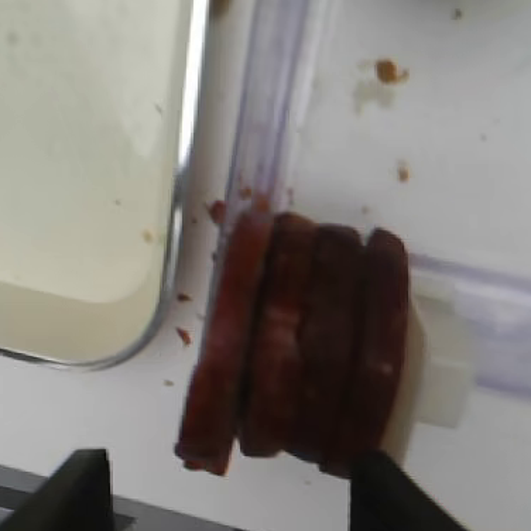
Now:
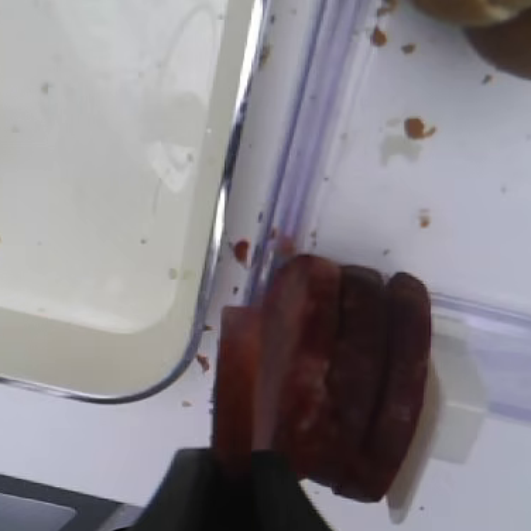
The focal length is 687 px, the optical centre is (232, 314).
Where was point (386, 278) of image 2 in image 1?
[364, 237]
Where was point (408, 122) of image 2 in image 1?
[379, 65]
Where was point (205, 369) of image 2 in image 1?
[186, 344]
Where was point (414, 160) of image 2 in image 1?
[388, 107]
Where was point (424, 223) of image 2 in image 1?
[403, 177]
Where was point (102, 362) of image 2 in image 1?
[71, 327]
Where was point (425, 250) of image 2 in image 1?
[405, 206]
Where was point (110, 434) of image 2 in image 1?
[87, 414]
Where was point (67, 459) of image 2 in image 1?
[43, 442]
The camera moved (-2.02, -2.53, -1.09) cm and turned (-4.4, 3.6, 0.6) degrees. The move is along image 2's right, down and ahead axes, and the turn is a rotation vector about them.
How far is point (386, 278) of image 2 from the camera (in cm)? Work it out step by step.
Same point in image 1: (364, 237)
Lens distortion: small
With the camera's turn undone = (364, 237) rotated by (4.4, -3.6, -0.6) degrees = (320, 183)
Disparity in y = 183 - 278 = -95 px
Pixels from centre = 183 - 314 = -131 px
Depth = (focal length * move down - pixels from centre * move ahead) / disparity = (687 * (-2.53) - (-131) * (-1.09)) / (-95) = (-1738.11 - 142.79) / (-95) = -1880.9 / (-95) = 19.8 cm
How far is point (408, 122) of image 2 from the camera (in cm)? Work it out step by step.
Same point in image 1: (379, 65)
Lens distortion: small
With the camera's turn undone = (379, 65) rotated by (4.4, -3.6, -0.6) degrees = (335, 5)
Disparity in y = 5 - 122 = -117 px
Pixels from centre = 5 - 314 = -309 px
Depth = (focal length * move down - pixels from centre * move ahead) / disparity = (687 * (-2.53) - (-309) * (-1.09)) / (-117) = (-1738.11 - 336.81) / (-117) = -2074.92 / (-117) = 17.7 cm
